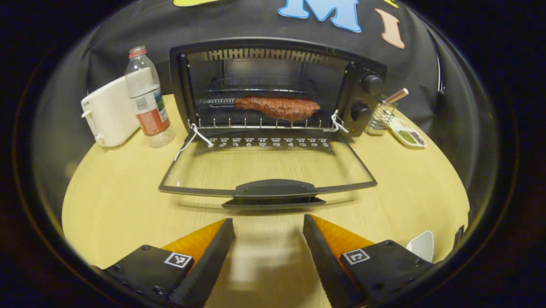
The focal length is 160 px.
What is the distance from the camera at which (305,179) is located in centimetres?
24.1

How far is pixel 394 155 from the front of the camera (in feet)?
0.951

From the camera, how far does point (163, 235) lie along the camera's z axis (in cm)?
13.7

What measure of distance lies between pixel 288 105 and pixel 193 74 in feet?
0.568

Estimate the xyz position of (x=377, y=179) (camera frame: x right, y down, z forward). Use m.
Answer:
(0.192, 0.052, 0.235)

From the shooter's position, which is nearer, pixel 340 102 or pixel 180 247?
pixel 180 247

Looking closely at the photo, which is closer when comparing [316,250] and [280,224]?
[316,250]

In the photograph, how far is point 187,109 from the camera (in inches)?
8.98

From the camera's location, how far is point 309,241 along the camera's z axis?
119 millimetres

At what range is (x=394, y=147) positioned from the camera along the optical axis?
31.6cm

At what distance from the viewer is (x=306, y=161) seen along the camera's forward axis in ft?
0.887

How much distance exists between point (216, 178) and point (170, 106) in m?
0.384

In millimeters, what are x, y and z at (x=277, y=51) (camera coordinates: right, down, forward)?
(8, -159, 169)

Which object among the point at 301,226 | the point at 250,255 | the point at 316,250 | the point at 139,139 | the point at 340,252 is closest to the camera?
the point at 340,252

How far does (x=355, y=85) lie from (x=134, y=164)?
44.9 cm

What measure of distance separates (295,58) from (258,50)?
0.184ft

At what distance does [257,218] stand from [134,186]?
22.7cm

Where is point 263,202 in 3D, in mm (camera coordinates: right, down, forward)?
(-11, 62, 168)

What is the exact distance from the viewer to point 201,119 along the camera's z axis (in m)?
0.260

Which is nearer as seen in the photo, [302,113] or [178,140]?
[302,113]

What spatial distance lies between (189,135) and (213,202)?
0.141 meters

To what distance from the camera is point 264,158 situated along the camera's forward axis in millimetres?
269

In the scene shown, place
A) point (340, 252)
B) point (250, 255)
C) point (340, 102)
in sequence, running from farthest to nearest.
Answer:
point (340, 102) > point (250, 255) > point (340, 252)
